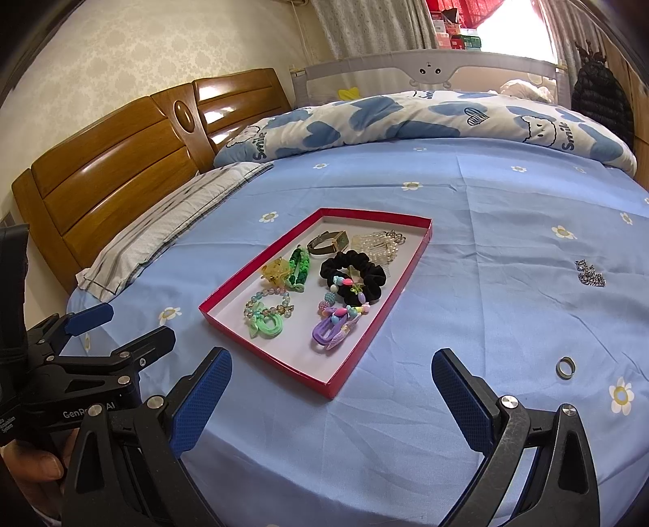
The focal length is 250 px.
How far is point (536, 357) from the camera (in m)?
0.169
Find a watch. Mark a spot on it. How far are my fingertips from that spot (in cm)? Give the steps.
Where the fingertips would meet: at (332, 347), depth ≈ 12.9 cm
Watch: at (341, 240), depth ≈ 36.8 cm
Forward = object depth - fingertip depth = 36.8 - 12.9 = 23.9 cm
Right of the fingertips ≈ 1.6 cm
Down from the fingertips ≈ -9.3 cm
Distance = √(forward² + right² + down²) = √(23.9² + 1.6² + (-9.3)²) = 25.7 cm
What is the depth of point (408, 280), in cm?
29.2
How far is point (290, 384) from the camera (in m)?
0.217
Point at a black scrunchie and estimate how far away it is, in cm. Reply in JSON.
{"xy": [372, 275], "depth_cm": 27.5}
